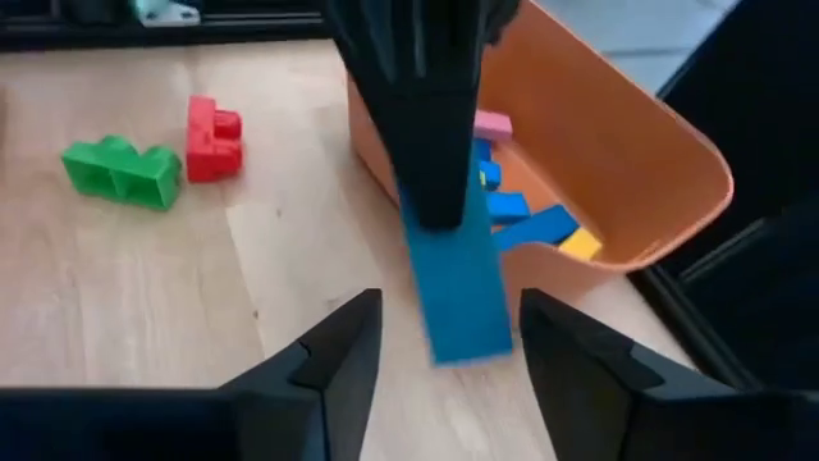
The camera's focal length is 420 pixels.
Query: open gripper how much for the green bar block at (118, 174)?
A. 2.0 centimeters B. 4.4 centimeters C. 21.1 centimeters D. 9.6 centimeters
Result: B
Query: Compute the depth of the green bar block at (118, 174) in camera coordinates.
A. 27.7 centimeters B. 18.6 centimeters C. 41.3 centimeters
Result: A
